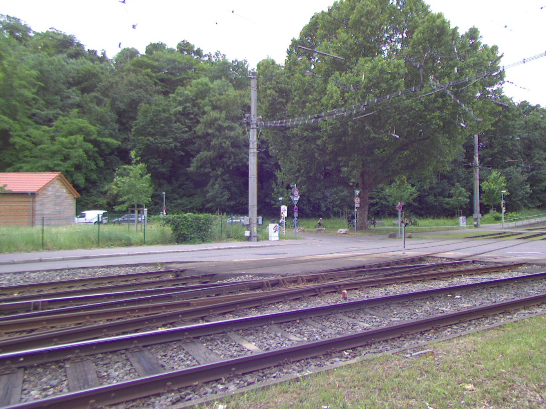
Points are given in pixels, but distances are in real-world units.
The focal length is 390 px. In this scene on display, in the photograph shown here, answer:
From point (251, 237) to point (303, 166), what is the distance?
16120 millimetres

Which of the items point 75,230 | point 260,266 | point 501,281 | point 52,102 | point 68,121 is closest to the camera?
point 501,281

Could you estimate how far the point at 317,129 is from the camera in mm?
32679

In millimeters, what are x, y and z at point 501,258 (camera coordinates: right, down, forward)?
(7877, 1779, 13142)

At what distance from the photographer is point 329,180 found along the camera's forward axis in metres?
38.5

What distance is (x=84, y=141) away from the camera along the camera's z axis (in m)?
49.6

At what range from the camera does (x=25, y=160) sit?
5013 cm

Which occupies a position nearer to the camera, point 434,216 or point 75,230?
point 75,230

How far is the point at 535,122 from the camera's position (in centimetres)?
6141

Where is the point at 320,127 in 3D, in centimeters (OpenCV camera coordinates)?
(383, -602, 3105)

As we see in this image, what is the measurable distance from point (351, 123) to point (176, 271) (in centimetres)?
2102

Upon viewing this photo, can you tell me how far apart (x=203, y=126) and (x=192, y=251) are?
127ft

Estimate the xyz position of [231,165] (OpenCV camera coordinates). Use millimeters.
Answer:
(-6384, -5709, 58837)

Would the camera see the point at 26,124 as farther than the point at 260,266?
Yes

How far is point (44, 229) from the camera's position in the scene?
22215mm

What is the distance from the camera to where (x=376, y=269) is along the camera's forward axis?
11.5 meters

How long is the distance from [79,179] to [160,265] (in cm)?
4286

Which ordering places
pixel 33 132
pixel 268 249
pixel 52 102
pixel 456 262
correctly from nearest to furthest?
pixel 456 262
pixel 268 249
pixel 33 132
pixel 52 102

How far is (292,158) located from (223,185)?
13.3 metres

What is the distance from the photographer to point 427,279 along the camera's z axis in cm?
972

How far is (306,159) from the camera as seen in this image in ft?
123

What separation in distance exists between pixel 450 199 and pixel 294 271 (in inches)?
1916

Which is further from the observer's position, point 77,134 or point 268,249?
point 77,134
